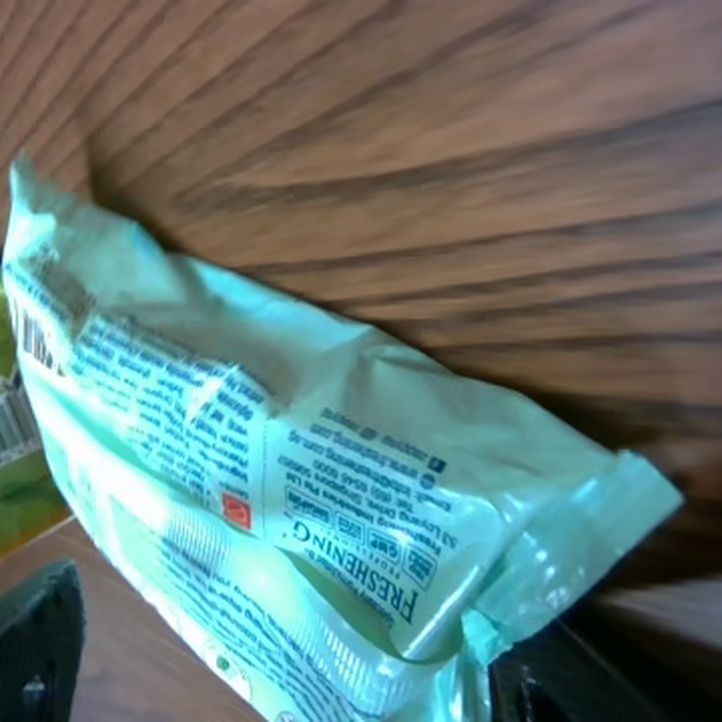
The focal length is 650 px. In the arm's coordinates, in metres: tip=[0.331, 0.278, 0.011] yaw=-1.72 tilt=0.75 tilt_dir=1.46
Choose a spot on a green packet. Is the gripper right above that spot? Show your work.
Green packet: pixel (357, 518)
Going straight down, the gripper lands at: (290, 592)
Offset right in the image ≈ 0.008 m
Offset up in the image ≈ 0.015 m
Image right, in the arm's axes = (cos(yaw), sin(yaw)) = (cos(-1.72), sin(-1.72)) = (-0.149, -0.989)
Image up, in the arm's axes = (-sin(yaw), cos(yaw)) = (0.989, -0.149)
Move = offset right * image right + offset up * image up = 0.008 * (-0.149, -0.989) + 0.015 * (0.989, -0.149) = (0.014, -0.010) m
Target = tip + move = (0.331, 0.278) + (0.014, -0.010) = (0.345, 0.268) m
Length of the move = sqrt(0.014^2 + (-0.010)^2) = 0.017 m
Lined up (within 0.02 m)? 0.017 < 0.02, so yes
